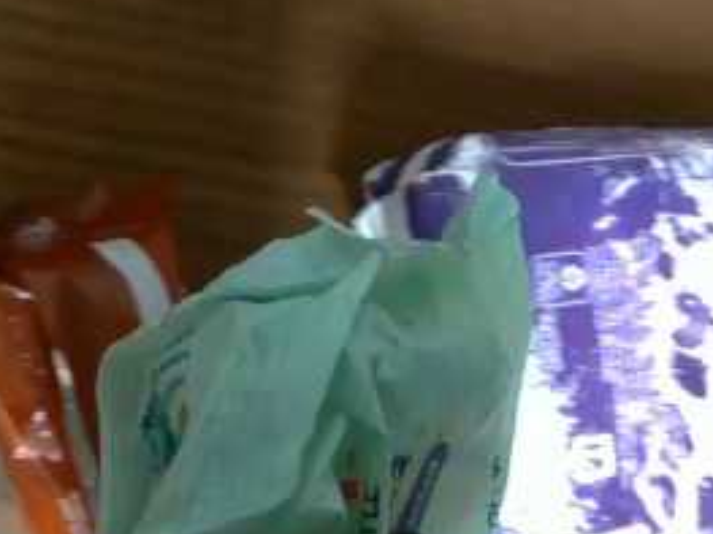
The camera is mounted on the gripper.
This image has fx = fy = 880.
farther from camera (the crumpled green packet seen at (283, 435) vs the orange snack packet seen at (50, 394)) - The orange snack packet
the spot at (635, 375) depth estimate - 16.5 cm
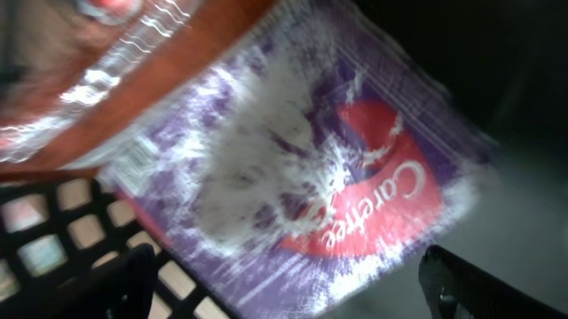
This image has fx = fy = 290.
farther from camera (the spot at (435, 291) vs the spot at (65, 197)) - The spot at (65, 197)
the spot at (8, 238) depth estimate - 14.2 cm
